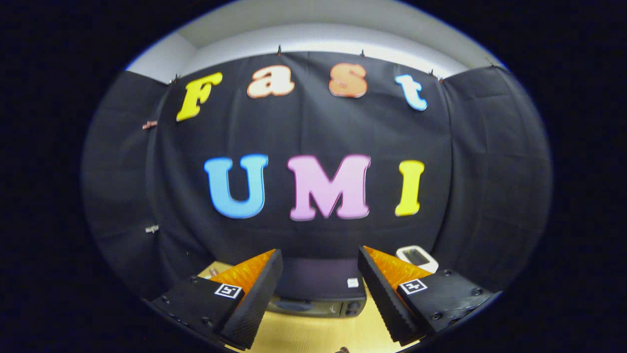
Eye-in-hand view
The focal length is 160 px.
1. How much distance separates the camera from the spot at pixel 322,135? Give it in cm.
Roughly 67.8 cm
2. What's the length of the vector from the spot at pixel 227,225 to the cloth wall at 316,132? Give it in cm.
Roughly 65.6 cm
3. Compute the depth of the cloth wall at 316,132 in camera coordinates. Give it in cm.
Roughly 67.8 cm
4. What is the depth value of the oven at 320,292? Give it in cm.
Roughly 33.1 cm
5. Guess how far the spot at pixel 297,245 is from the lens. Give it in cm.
Roughly 66.9 cm
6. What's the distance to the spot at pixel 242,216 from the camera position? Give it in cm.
Roughly 67.1 cm
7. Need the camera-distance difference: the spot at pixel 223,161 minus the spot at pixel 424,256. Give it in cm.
Roughly 25.1 cm
